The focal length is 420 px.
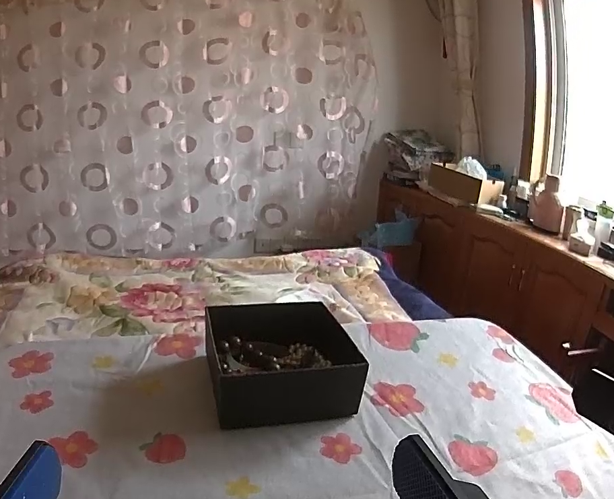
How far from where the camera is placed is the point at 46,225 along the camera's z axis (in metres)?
1.846

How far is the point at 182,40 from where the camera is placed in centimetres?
185.9

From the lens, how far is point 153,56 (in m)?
1.830

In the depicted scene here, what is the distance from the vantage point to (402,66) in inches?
91.15

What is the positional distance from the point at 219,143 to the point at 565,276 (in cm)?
170.6

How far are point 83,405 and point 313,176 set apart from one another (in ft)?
6.782

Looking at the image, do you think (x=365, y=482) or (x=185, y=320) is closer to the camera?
(x=365, y=482)

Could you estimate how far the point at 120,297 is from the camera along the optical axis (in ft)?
3.696

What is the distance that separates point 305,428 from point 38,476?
28.2cm

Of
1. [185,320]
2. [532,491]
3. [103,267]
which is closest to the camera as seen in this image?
[532,491]

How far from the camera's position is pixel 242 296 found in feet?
4.066

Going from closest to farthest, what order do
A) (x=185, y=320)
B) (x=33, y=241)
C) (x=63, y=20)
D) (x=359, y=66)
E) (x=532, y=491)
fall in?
(x=532, y=491)
(x=185, y=320)
(x=63, y=20)
(x=33, y=241)
(x=359, y=66)

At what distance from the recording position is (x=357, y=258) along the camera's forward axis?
1569 millimetres

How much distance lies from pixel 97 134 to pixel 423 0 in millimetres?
2103

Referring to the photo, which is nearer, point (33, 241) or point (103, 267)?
point (103, 267)

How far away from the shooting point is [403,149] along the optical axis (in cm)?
232.0

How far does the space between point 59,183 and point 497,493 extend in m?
2.160

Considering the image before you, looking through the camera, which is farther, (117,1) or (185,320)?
(117,1)

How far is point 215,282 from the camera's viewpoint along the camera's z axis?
1317mm

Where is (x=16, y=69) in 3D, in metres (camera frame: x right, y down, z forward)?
(-1.364, -0.993, 1.568)

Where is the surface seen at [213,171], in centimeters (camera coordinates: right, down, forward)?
(-47.3, -41.8, 211.6)

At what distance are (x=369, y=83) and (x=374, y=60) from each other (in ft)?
0.501

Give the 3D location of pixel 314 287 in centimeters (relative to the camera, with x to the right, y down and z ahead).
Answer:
(2.3, 12.4, 135.2)
